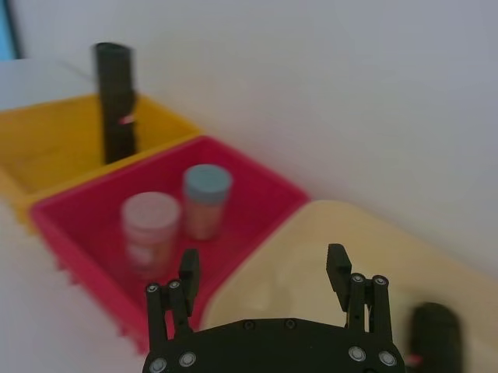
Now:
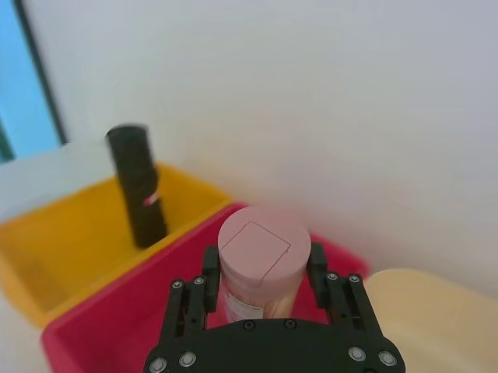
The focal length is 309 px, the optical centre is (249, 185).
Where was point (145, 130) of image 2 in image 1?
[129, 50]
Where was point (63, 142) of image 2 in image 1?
[18, 57]
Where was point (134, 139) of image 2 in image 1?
[120, 56]
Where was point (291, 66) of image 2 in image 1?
[272, 18]
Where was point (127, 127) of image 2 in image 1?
[112, 44]
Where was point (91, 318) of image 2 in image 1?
[70, 206]
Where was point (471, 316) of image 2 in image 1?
[376, 241]
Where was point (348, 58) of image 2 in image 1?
[322, 21]
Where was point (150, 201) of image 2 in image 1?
[124, 121]
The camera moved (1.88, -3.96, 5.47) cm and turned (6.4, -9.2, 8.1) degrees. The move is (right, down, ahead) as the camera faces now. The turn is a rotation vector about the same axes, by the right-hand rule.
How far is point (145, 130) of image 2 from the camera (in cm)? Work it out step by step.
Match in image 1: (129, 50)
Lens distortion: small
With the camera's turn undone = (129, 50) rotated by (-6.4, 9.2, -8.1) degrees = (173, 108)
Parallax in x = 173 - 145 = 28 px
Pixels from centre = 173 - 249 = -76 px
Depth = (focal length × move right - pixels from centre × move ahead) / parallax = (309 × 1.88 - (-76) × 5.47) / 28 = (580.92 - (-415.72)) / 28 = 996.64 / 28 = 35.6 cm
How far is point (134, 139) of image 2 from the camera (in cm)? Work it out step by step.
Match in image 1: (120, 56)
Lens distortion: small
With the camera's turn undone = (120, 56) rotated by (-6.4, 9.2, -8.1) degrees = (166, 115)
Parallax in x = 166 - 134 = 32 px
Pixels from centre = 166 - 249 = -83 px
Depth = (focal length × move right - pixels from centre × move ahead) / parallax = (309 × 1.88 - (-83) × 5.47) / 32 = (580.92 - (-454.01)) / 32 = 1034.93 / 32 = 32.3 cm
